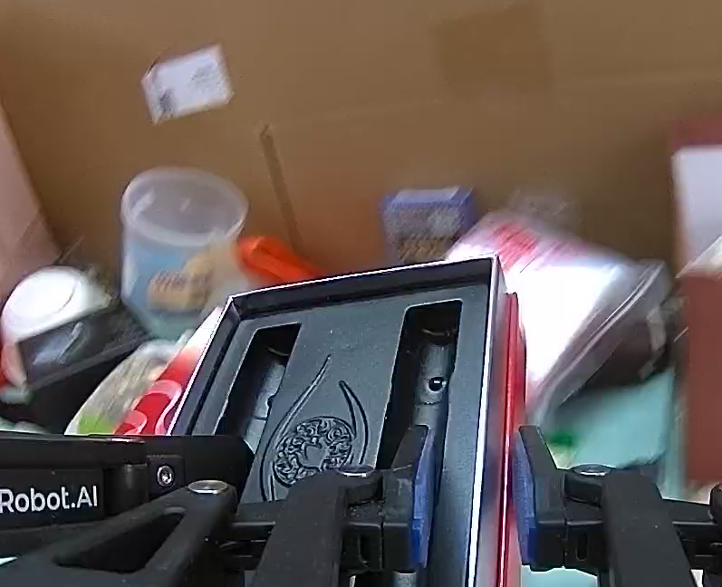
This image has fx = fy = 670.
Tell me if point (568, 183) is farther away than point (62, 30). No.
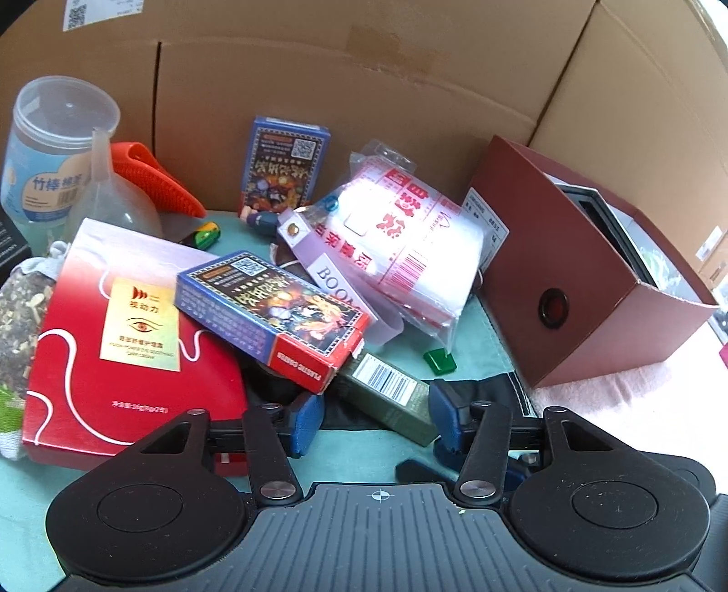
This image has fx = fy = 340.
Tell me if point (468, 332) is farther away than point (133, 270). Yes.
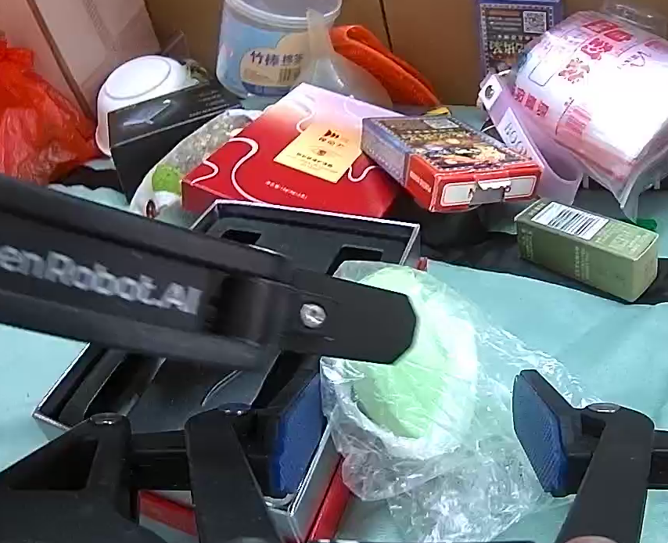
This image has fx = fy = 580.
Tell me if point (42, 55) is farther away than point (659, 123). Yes.
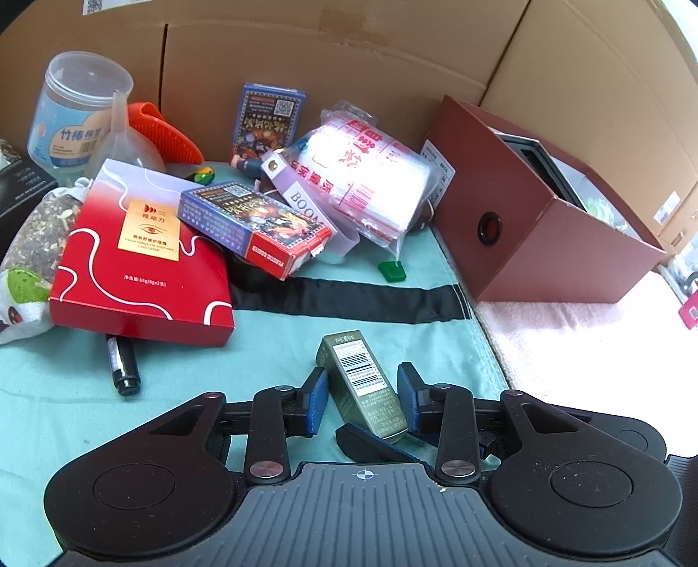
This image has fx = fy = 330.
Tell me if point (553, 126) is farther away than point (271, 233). Yes.
